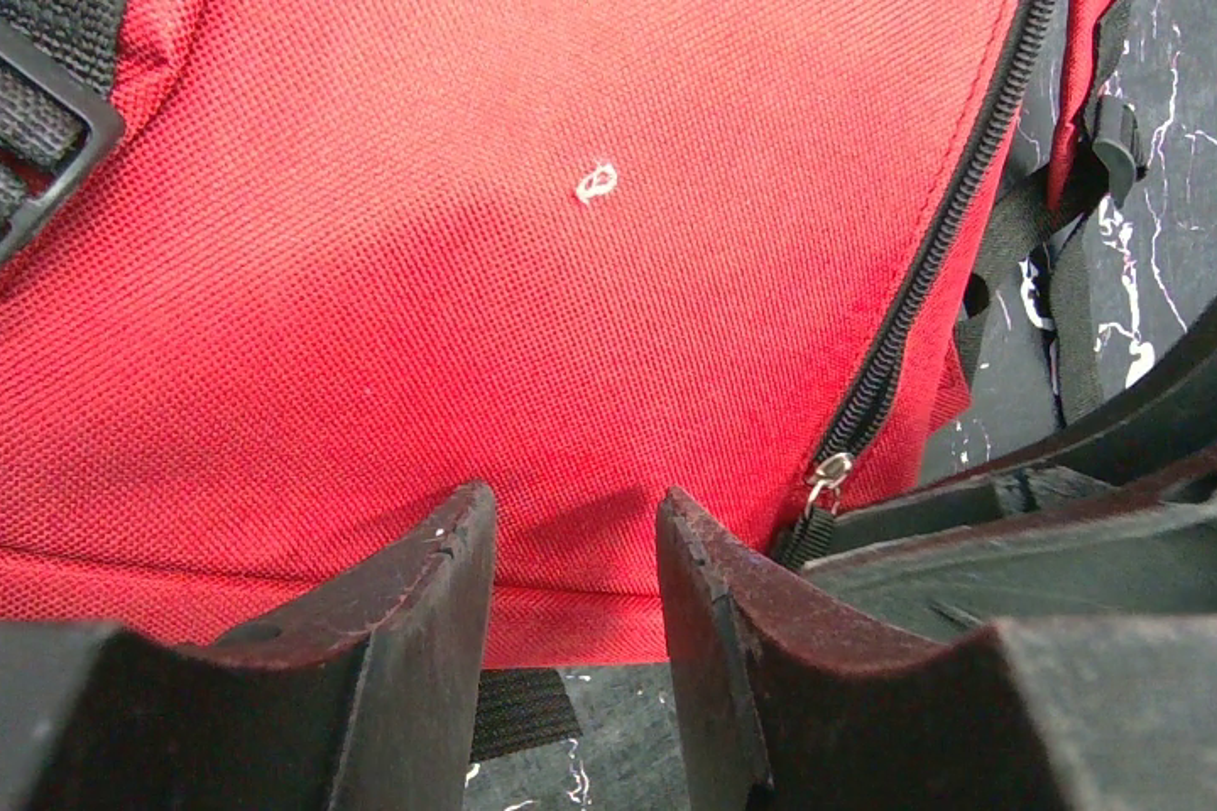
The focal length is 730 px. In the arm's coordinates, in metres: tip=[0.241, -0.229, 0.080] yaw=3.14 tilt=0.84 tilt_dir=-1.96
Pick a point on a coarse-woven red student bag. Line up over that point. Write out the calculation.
Coarse-woven red student bag: pixel (540, 245)
Going straight down, the gripper lands at: (567, 496)
Offset right in the picture ~ -0.011 m
Offset up in the picture ~ 0.049 m
Picture right, in the arm's axes = (cos(yaw), sin(yaw)) = (cos(3.14), sin(3.14)) = (-1.000, 0.002)
Picture up, in the arm's axes = (-sin(yaw), cos(yaw)) = (-0.002, -1.000)
Move = offset right * picture right + offset up * picture up = -0.011 * (-1.000, 0.002) + 0.049 * (-0.002, -1.000) = (0.011, -0.049) m
Goal = tip + move = (0.241, -0.229) + (0.011, -0.049) = (0.252, -0.278) m
Length of the move = sqrt(0.011**2 + (-0.049)**2) = 0.050 m
Lined up before the move (within 0.02 m)? 0.050 >= 0.02, so no
